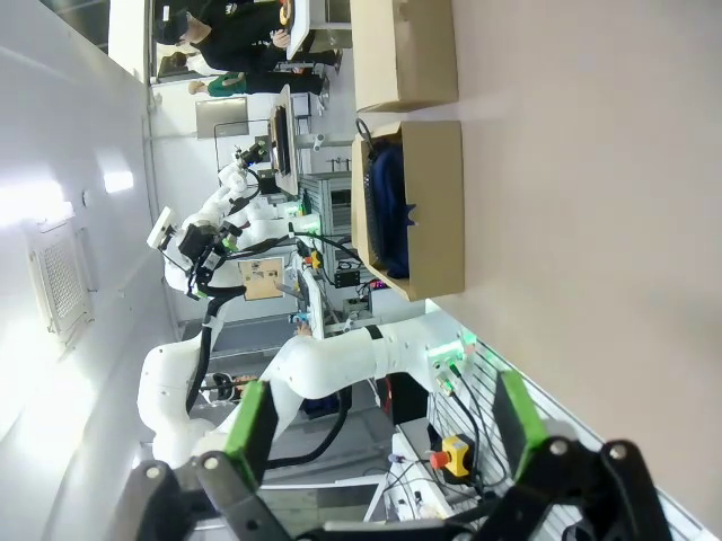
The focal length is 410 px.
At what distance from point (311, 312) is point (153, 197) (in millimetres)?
3208

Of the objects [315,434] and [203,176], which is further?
[203,176]

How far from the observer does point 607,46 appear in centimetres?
25.6

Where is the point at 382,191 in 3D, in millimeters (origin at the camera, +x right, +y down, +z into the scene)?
(31, -134, 610)

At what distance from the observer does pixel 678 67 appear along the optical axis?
7.81 inches

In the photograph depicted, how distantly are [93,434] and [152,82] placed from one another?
12.923 ft

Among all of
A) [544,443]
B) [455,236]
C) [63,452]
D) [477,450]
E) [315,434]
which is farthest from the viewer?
[315,434]

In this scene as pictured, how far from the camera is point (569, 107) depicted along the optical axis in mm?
320

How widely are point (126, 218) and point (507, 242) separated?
162.18 inches

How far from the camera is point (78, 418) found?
86.22 inches

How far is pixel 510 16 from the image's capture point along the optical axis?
361mm

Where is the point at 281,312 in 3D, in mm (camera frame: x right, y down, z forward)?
(-1083, 459, 5346)

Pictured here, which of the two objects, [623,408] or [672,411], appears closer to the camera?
[672,411]

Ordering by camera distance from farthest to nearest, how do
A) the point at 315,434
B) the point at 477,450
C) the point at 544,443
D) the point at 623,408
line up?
the point at 315,434
the point at 477,450
the point at 623,408
the point at 544,443

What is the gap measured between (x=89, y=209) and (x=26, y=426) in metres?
1.832

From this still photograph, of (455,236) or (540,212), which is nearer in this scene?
(540,212)

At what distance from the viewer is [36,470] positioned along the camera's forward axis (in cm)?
152.6

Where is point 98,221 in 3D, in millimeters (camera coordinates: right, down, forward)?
(-2220, -480, 2903)

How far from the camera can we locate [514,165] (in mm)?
416

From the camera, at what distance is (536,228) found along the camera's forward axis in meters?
0.401

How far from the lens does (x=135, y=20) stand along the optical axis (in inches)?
137.82

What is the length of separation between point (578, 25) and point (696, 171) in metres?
0.172

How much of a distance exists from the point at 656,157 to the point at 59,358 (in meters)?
2.896
